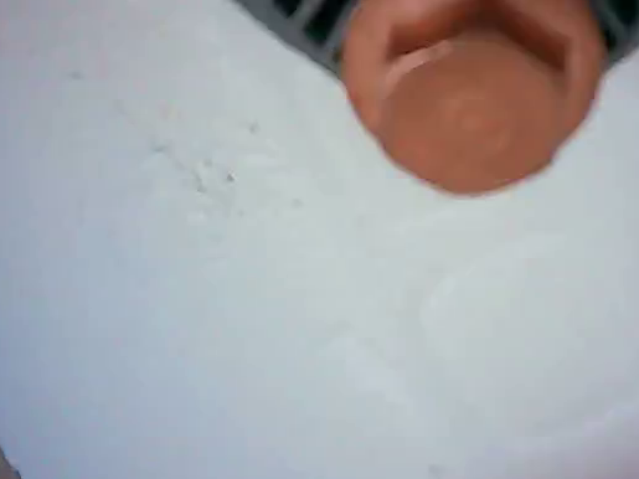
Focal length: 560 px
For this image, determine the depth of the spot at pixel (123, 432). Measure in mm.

Close to 233 mm.

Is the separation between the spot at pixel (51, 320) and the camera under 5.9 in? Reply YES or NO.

NO

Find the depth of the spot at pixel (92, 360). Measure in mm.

Estimated at 235 mm.

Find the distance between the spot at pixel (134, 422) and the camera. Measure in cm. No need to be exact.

Roughly 23 cm.

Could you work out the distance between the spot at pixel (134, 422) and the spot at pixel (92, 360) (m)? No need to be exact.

It comes to 0.03 m.

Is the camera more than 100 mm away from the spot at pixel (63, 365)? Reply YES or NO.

YES

